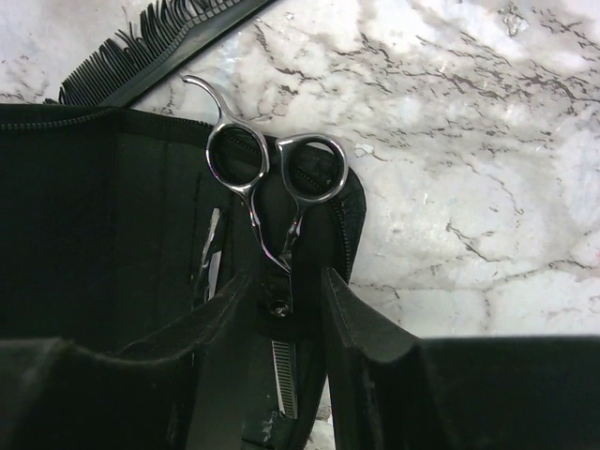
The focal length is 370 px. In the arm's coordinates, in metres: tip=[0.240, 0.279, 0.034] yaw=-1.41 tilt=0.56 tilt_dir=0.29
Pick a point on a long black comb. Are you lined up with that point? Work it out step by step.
Long black comb: at (178, 28)
Going straight down, the gripper lands at: (290, 263)
Gap right in the image ≈ -0.041 m
Gap up in the image ≈ 0.094 m
Image right, in the arm's axes = (cos(yaw), sin(yaw)) = (cos(-1.41), sin(-1.41)) = (0.160, -0.987)
Image up, in the arm's axes = (-sin(yaw), cos(yaw)) = (0.987, 0.160)
Move = gap right × image right + gap up × image up = -0.041 × (0.160, -0.987) + 0.094 × (0.987, 0.160) = (0.086, 0.056) m
Target = tip + move = (0.240, 0.279) + (0.086, 0.056) = (0.326, 0.335) m
Distance to move = √(0.086² + 0.056²) = 0.103 m
Lined up (within 0.02 m)? 0.103 ≥ 0.02, so no
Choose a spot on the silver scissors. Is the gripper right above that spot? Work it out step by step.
Silver scissors: at (279, 297)
Going straight down, the gripper lands at: (290, 263)
Gap right in the image ≈ -0.005 m
Gap up in the image ≈ -0.017 m
Image right, in the arm's axes = (cos(yaw), sin(yaw)) = (cos(-1.41), sin(-1.41)) = (0.160, -0.987)
Image up, in the arm's axes = (-sin(yaw), cos(yaw)) = (0.987, 0.160)
Move = gap right × image right + gap up × image up = -0.005 × (0.160, -0.987) + (-0.017) × (0.987, 0.160) = (-0.018, 0.002) m
Target = tip + move = (0.240, 0.279) + (-0.018, 0.002) = (0.222, 0.281) m
Distance to move = √((-0.018)² + 0.002²) = 0.018 m
Lined up (within 0.02 m)? 0.018 < 0.02, so yes
